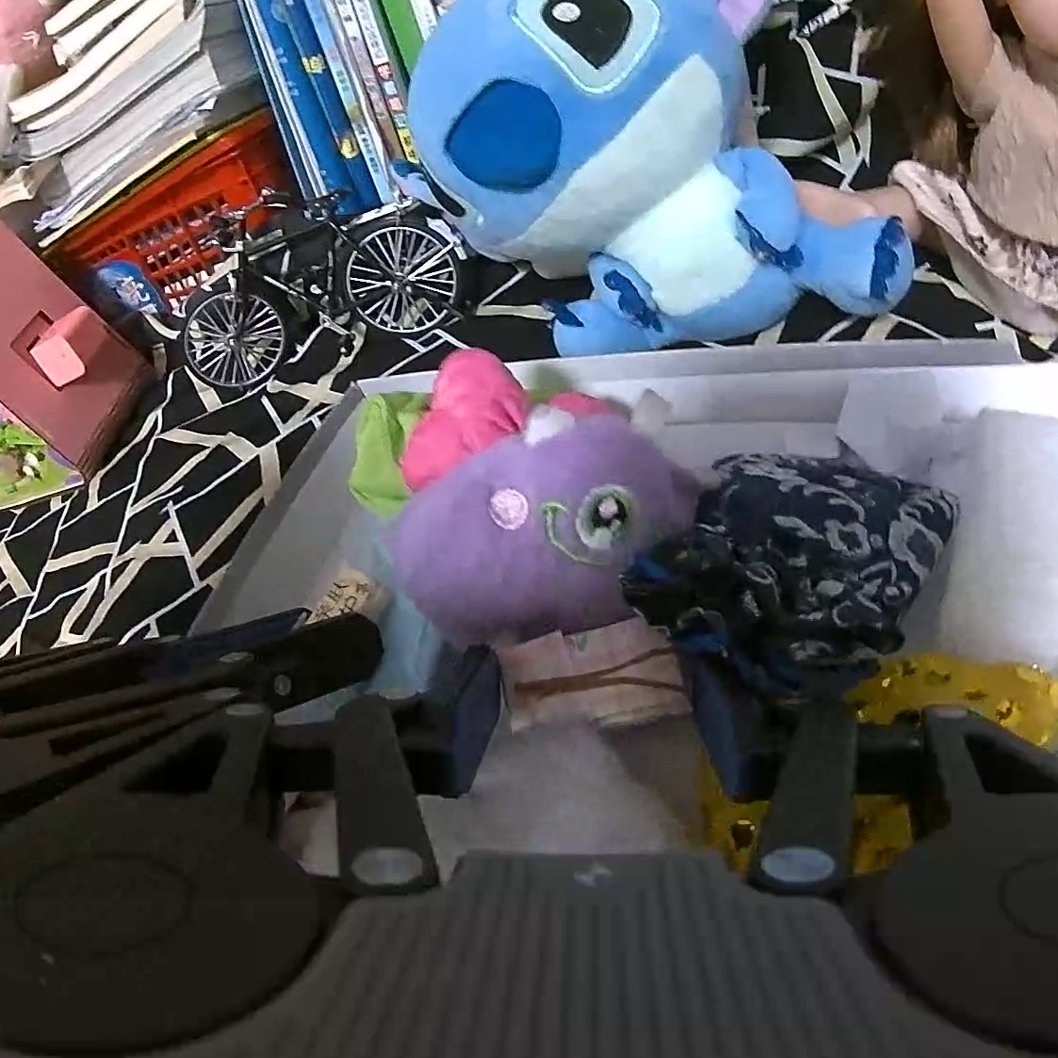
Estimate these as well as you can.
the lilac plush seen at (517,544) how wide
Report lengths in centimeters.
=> about 7 cm
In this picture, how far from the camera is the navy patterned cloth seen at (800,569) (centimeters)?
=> about 14 cm
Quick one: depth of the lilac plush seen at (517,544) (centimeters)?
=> about 15 cm
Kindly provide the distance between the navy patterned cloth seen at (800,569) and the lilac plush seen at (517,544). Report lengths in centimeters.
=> about 6 cm
